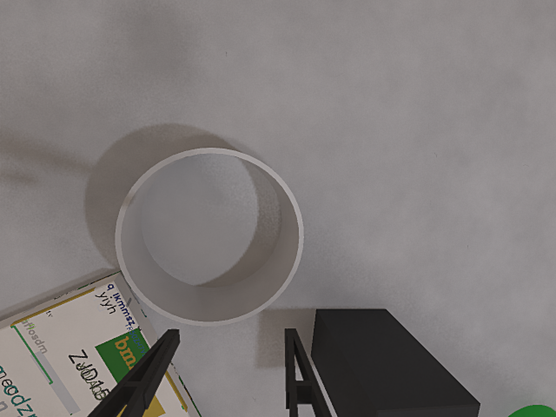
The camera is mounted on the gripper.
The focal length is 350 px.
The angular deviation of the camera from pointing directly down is 16 degrees.
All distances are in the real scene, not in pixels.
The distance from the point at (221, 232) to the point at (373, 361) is 138 millimeters.
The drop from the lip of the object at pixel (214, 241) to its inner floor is 48 millimeters.
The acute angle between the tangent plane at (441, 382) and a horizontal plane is 90 degrees.
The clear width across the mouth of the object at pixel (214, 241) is 108 millimeters.
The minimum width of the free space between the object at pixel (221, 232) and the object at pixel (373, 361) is 56 millimeters.
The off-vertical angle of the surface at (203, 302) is 3 degrees.
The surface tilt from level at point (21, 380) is 0 degrees.
